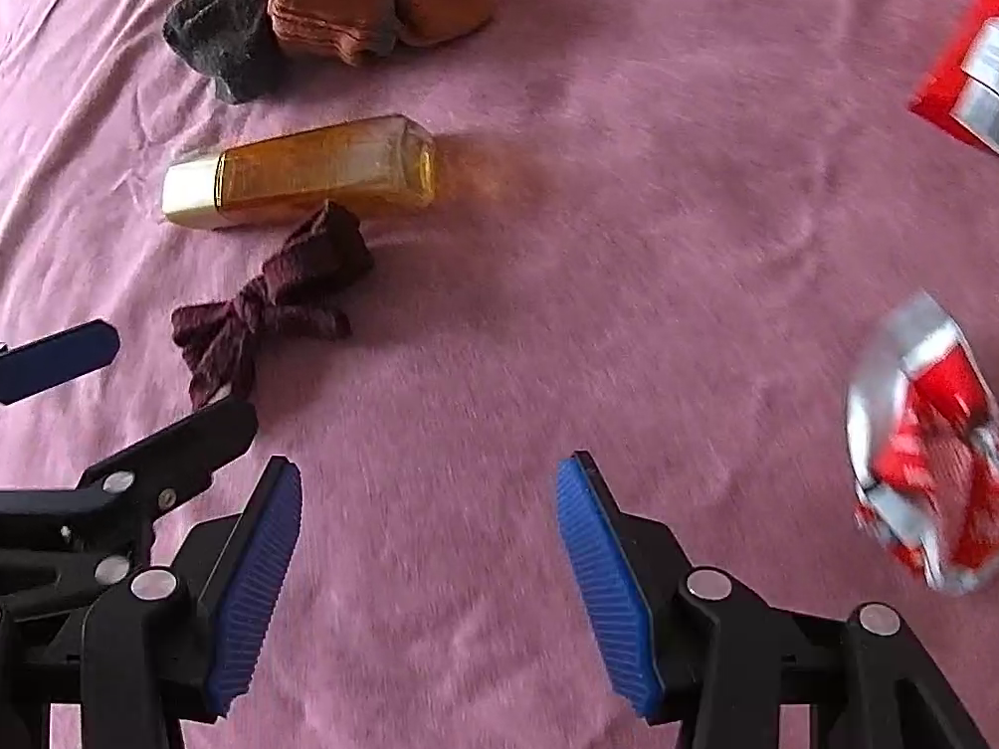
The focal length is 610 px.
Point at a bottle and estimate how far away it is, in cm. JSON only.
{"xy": [376, 164], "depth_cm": 20.1}
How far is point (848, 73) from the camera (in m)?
0.152
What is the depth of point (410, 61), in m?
0.227
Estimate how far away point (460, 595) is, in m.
0.195
